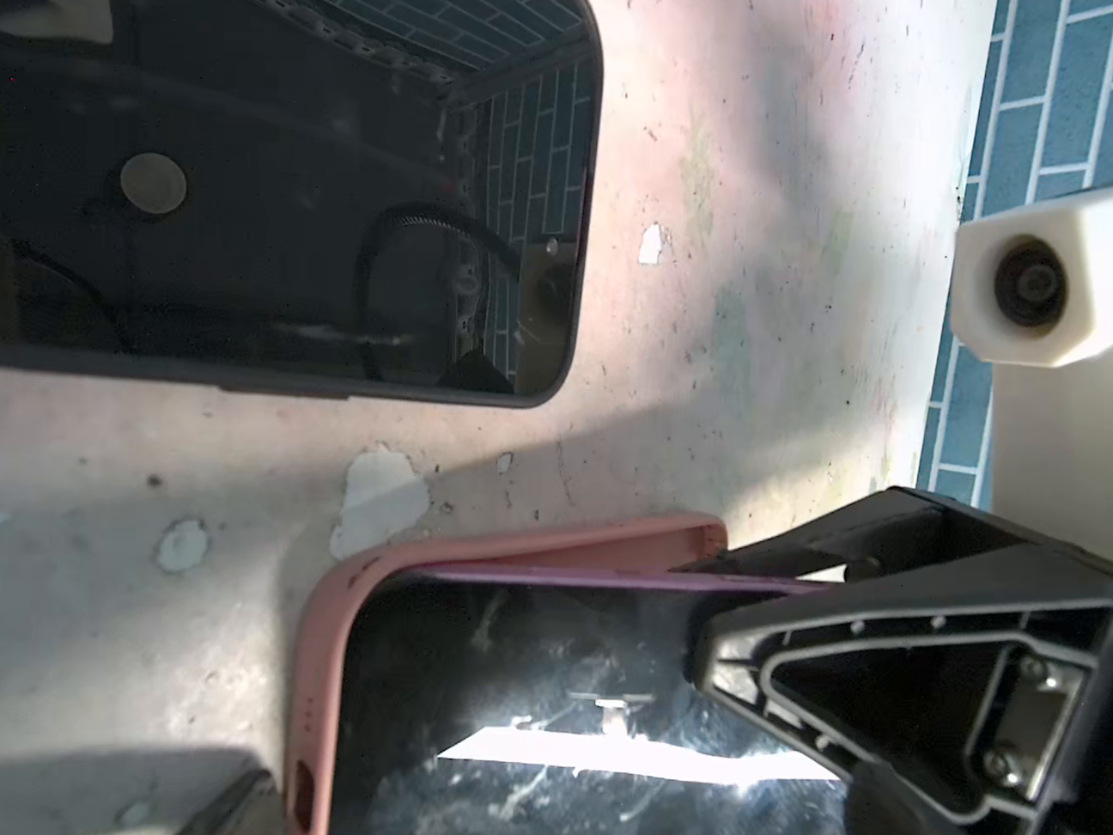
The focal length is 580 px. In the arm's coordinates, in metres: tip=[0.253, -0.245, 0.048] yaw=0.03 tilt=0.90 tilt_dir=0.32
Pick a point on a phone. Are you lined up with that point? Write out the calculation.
Phone: at (550, 788)
Spot straight below the gripper: (484, 748)
Offset right in the image ≈ 0.012 m
Offset up in the image ≈ -0.013 m
Image right, in the arm's axes = (cos(yaw), sin(yaw)) = (cos(0.03), sin(0.03)) = (1.000, 0.030)
Image up, in the arm's axes = (-sin(yaw), cos(yaw)) = (-0.030, 1.000)
Move = offset right × image right + offset up × image up = 0.012 × (1.000, 0.030) + (-0.013) × (-0.030, 1.000) = (0.012, -0.013) m
Goal = tip + move = (0.253, -0.245) + (0.012, -0.013) = (0.265, -0.258) m
Distance to move = √(0.012² + (-0.013)²) = 0.018 m
Lined up (within 0.02 m)? 0.018 < 0.02, so yes
